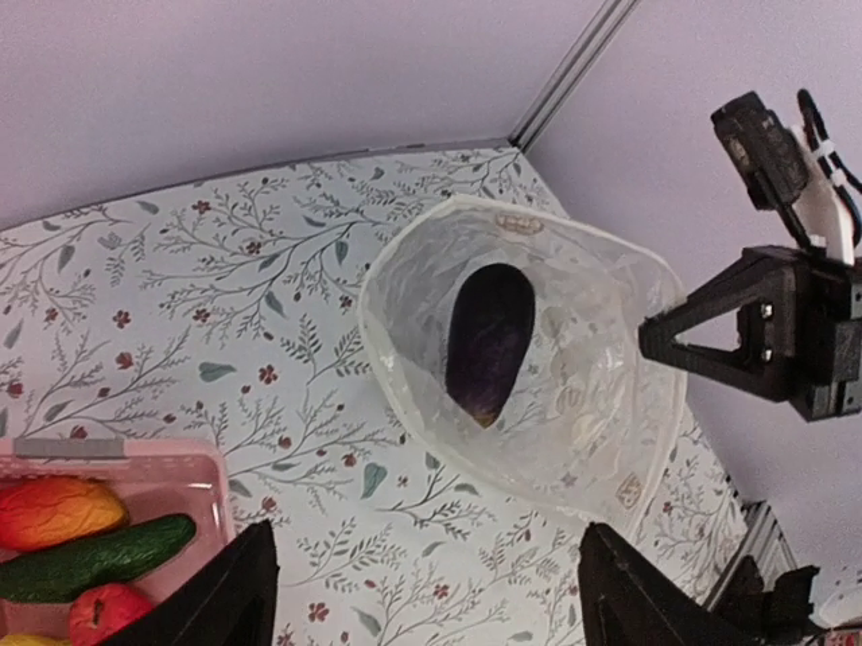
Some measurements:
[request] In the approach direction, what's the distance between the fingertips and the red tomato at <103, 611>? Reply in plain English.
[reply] Projected onto the approach axis, the distance from the fingertips to the red tomato at <103, 611> comes to 0.031m.
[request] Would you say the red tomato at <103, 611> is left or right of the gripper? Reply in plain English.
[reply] From the hand's current position, the red tomato at <103, 611> is to the left.
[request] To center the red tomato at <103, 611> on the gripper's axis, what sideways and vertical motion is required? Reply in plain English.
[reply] The alignment correction needed for the red tomato at <103, 611> in the gripper's frame is 0.196m to the left and 0.156m down.
